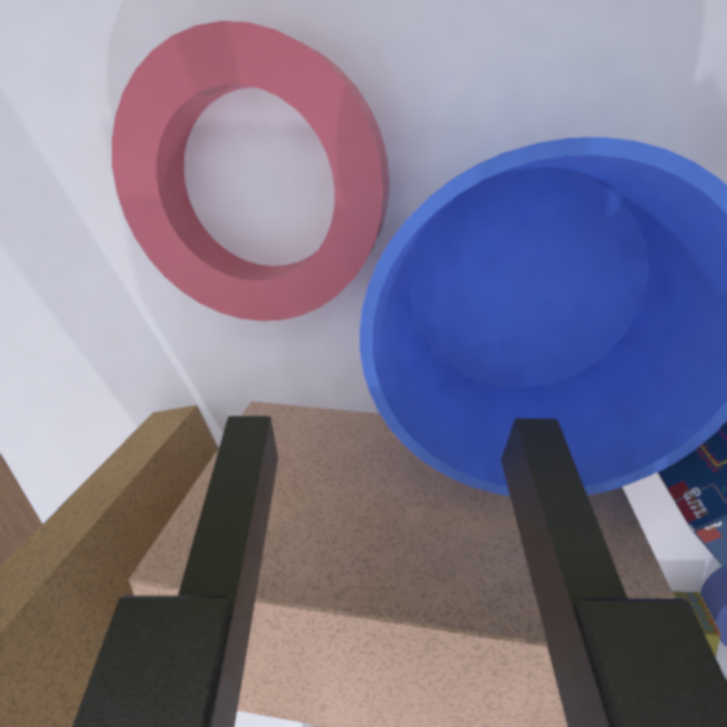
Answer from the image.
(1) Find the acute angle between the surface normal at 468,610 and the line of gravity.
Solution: 90 degrees.
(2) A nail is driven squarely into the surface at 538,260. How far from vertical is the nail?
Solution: 0 degrees.
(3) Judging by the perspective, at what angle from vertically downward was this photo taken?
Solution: 29 degrees.
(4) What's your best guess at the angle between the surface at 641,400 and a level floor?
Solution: 82 degrees.
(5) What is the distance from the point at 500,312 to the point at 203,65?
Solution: 0.16 m.
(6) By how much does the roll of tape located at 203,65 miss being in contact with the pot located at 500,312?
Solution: 0.01 m.
